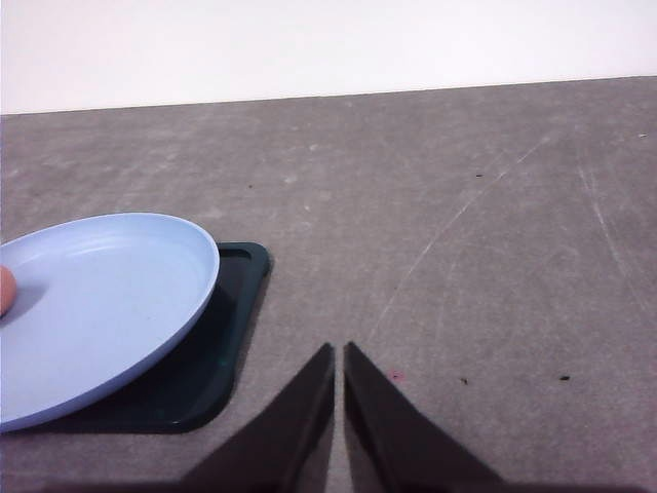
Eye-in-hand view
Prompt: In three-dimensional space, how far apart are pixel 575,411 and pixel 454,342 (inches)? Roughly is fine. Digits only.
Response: 3

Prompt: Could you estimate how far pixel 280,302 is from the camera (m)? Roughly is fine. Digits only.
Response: 0.32

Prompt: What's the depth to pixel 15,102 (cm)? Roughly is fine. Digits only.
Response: 73

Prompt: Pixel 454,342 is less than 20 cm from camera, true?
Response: no

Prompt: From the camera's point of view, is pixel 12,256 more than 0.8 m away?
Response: no

